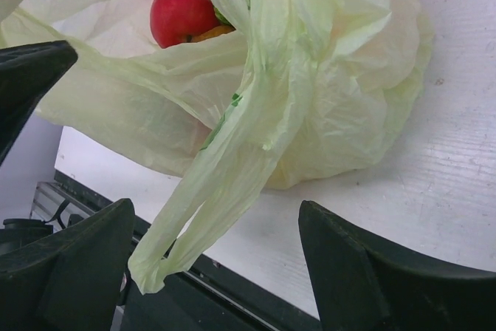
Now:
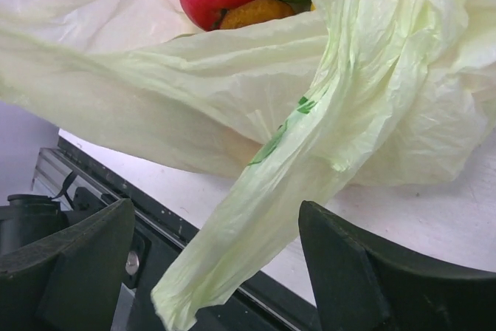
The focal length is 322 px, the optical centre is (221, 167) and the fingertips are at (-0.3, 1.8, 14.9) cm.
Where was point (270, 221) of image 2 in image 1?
[221, 200]
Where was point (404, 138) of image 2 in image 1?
[317, 122]
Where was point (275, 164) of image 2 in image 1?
[215, 147]
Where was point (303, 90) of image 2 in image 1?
[236, 88]
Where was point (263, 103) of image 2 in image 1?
[216, 98]
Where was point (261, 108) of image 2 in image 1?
[216, 103]
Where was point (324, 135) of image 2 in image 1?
[253, 123]
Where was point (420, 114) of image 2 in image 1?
[321, 99]
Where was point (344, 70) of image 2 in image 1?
[259, 71]
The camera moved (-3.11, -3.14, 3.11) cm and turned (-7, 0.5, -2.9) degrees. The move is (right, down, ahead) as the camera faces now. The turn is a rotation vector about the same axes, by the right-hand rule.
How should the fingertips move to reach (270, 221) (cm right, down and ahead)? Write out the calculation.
In image 1: (221, 200)
Lens distortion: small
Without the rotation = (221, 200) rotated by (7, -0.5, 2.9) degrees = (218, 160)
Parallax in y = 160 − 221 = -61 px
Pixels from centre = 160 − 167 = -7 px
Depth = (focal length × move down − pixels from centre × move ahead) ÷ parallax = (322 × (-3.14) − (-7) × 3.11) ÷ (-61) = (-1011.08 − (-21.77)) ÷ (-61) = -989.31 ÷ (-61) = 16.2 cm
Right of the camera = (x − centre x) × depth ÷ focal length = (270 − 221) × 16.2 ÷ 322 = 2.5 cm
Down from the camera = (y − centre y) × depth ÷ focal length = (221 − 167) × 16.2 ÷ 322 = 2.7 cm
Offset = (right, down, depth) − fingertips = (2.5, 2.7, 16.2) − (-0.3, 1.8, 14.9) = (2.8, 0.9, 1.3) cm
If I closed now, would that point be between the fingertips? maybe
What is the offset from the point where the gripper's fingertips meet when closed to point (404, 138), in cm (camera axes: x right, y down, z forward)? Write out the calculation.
In image 1: (317, 122)
Lens distortion: small
Without the rotation = (317, 122) rotated by (7, -0.5, 2.9) degrees = (319, 86)
Parallax in x = 319 − 404 = -85 px
Pixels from centre = 319 − 221 = 98 px
Depth = (focal length × move right − pixels from centre × move ahead) ÷ parallax = (322 × (-3.11) − 98 × 3.11) ÷ (-85) = (-1001.42 − 304.78) ÷ (-85) = -1306.2 ÷ (-85) = 15.4 cm
Right of the camera = (x − centre x) × depth ÷ focal length = (404 − 221) × 15.4 ÷ 322 = 8.8 cm
Down from the camera = (y − centre y) × depth ÷ focal length = (138 − 167) × 15.4 ÷ 322 = -1.4 cm
Offset = (right, down, depth) − fingertips = (8.8, -1.4, 15.4) − (-0.3, 1.8, 14.9) = (9.1, -3.2, 0.5) cm
If I closed now, would that point be between the fingertips? no
